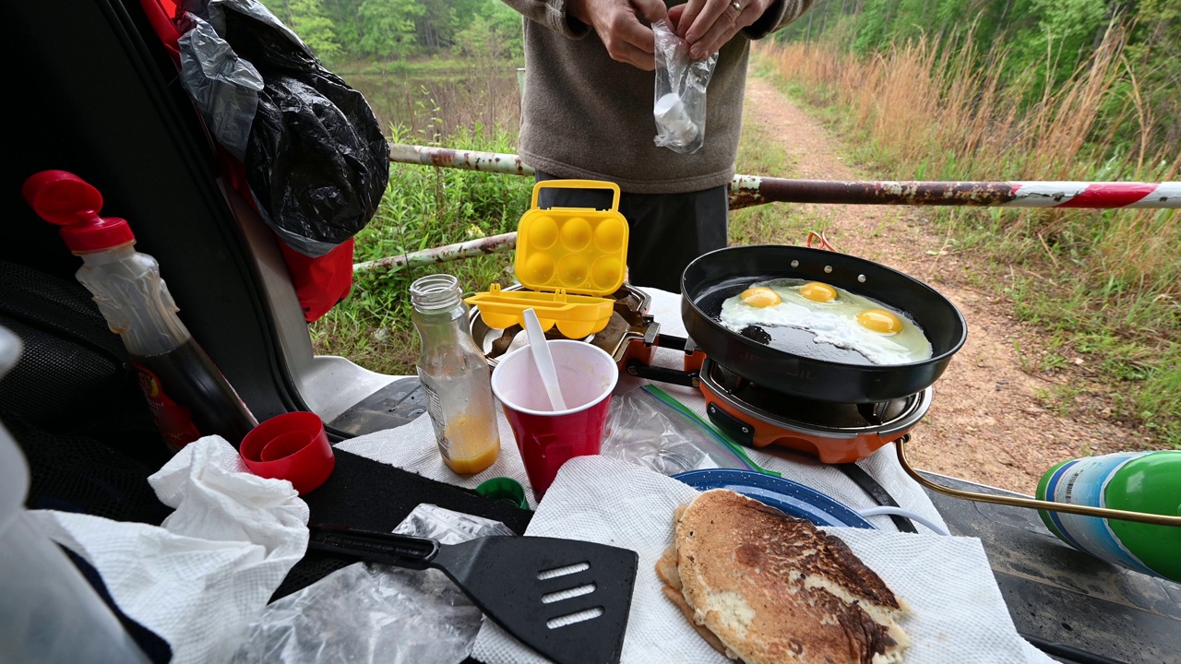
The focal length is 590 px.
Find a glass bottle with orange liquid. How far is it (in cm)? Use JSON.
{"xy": [455, 376], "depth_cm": 44.0}
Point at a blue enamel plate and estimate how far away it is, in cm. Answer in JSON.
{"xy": [776, 494], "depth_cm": 43.3}
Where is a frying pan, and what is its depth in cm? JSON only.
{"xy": [798, 344], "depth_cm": 52.3}
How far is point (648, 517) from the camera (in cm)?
39.5
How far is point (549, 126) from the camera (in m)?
0.805
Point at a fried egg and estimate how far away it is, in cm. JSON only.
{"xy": [828, 319], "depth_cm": 56.9}
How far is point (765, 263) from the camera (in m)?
0.603
